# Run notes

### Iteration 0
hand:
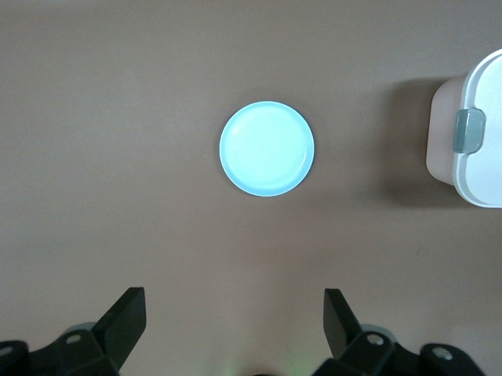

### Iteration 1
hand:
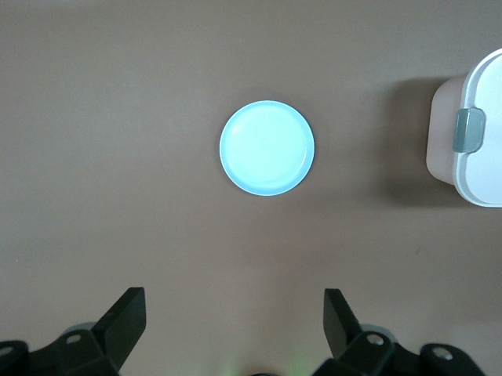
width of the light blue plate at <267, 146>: 7.3 inches
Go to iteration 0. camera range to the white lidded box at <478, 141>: 17.7 inches
